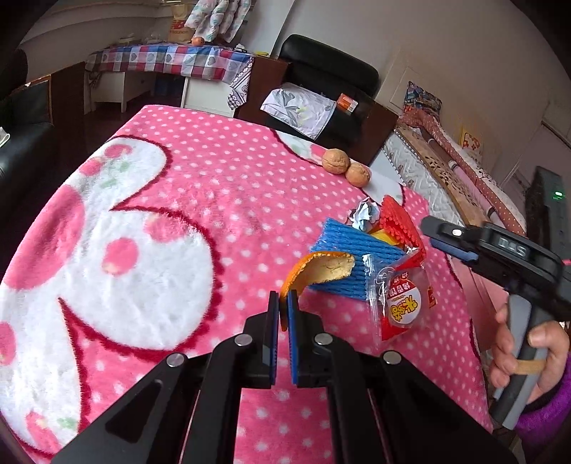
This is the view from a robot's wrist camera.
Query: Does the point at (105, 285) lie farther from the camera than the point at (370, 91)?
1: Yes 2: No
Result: 2
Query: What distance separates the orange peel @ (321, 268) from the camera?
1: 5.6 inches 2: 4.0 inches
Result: 1
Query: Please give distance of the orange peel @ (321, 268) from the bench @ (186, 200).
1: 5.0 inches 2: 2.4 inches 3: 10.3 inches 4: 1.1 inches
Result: 1
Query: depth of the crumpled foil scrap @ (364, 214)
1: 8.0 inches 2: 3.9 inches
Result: 1
